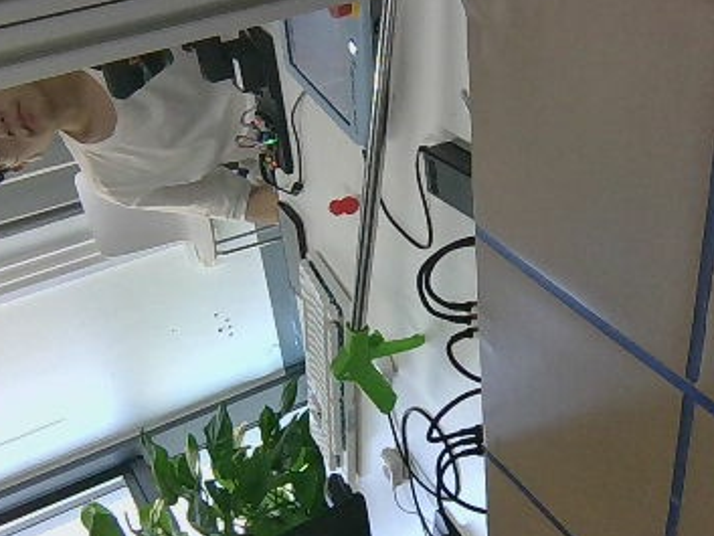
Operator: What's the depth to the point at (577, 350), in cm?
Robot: 66.1 cm
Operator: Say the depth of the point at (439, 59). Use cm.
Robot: 84.5 cm
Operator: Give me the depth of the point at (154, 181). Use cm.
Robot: 172.9 cm
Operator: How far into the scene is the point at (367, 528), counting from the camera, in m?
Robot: 1.092 m
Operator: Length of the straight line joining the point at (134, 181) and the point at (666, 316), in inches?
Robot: 51.7 in
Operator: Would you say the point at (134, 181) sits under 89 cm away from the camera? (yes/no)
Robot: no
